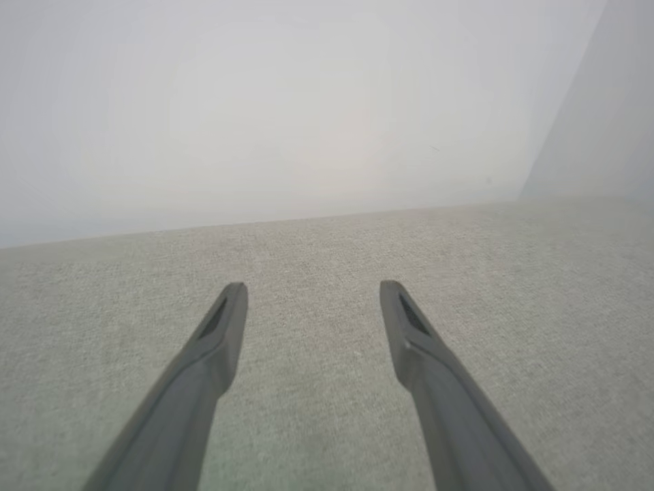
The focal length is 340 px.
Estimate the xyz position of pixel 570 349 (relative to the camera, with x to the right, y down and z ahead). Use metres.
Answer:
(0.143, 0.061, 0.199)

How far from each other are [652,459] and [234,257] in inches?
10.23

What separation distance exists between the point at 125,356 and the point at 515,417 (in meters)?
0.203

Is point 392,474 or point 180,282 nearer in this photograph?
point 392,474

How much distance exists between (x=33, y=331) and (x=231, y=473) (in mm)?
150

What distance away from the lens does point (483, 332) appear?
20.5 centimetres

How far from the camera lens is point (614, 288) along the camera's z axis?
0.813 feet

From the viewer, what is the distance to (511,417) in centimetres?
16.5

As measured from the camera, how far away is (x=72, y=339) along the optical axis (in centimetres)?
18.7

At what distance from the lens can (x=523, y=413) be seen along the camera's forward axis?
16.8cm

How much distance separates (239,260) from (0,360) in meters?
0.146

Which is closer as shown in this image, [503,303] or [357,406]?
[357,406]

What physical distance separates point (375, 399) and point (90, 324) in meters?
0.170

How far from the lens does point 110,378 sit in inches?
6.62

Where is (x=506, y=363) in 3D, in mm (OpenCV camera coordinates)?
(99, 65, 189)

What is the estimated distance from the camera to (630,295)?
0.242m

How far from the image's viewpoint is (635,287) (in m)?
0.250

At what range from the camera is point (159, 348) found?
0.183m

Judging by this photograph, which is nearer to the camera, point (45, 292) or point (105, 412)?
point (105, 412)

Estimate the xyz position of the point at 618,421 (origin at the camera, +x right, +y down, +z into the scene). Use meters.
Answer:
(0.147, 0.089, 0.168)

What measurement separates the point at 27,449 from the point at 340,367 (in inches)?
5.78
